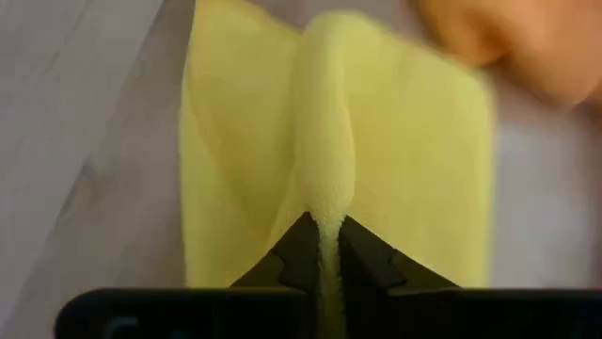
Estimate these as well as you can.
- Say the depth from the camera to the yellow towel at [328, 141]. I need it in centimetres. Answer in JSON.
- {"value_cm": 11.9}
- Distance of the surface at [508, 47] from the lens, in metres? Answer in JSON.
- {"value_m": 0.183}
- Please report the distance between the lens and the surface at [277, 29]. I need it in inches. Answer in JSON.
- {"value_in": 6.0}
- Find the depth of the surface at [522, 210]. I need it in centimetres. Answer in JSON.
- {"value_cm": 19.4}
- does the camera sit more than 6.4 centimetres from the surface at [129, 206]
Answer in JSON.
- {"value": true}
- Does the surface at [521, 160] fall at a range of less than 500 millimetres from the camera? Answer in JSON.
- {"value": true}
